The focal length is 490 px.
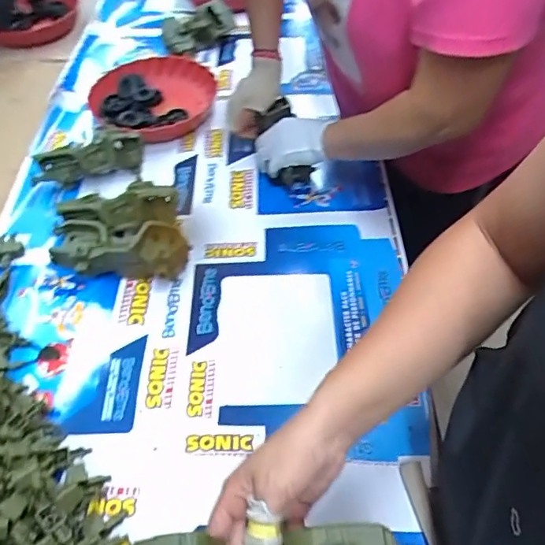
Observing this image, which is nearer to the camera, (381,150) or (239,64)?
(381,150)

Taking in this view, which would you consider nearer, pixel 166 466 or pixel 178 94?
pixel 166 466

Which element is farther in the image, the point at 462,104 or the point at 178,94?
the point at 178,94

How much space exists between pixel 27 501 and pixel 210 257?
14.97 inches

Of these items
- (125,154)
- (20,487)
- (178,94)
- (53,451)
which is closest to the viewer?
(20,487)

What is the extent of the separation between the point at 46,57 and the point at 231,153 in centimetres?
48.7

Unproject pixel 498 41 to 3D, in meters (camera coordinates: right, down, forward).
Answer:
(0.206, -0.211, 0.448)

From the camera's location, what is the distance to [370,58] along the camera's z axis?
56.3cm

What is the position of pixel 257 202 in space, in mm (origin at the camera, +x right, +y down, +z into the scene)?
(-25, -113, 785)

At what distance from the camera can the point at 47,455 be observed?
1.689ft

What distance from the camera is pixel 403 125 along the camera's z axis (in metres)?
0.558

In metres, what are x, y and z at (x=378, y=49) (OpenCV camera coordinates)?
(0.119, -0.251, 0.552)

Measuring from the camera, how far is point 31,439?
52.6cm

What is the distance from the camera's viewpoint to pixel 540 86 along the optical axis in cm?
64.3

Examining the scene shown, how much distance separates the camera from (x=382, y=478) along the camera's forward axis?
52.0cm

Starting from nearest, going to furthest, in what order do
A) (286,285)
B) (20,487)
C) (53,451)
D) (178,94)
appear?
(20,487) → (53,451) → (286,285) → (178,94)

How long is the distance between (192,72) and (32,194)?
0.382 metres

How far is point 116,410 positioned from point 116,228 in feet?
0.863

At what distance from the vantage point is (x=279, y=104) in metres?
0.820

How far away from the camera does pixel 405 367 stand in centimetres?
35.6

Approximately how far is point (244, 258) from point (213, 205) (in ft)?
0.416

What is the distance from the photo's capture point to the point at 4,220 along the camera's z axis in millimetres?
725

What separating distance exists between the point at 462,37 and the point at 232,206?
427 millimetres
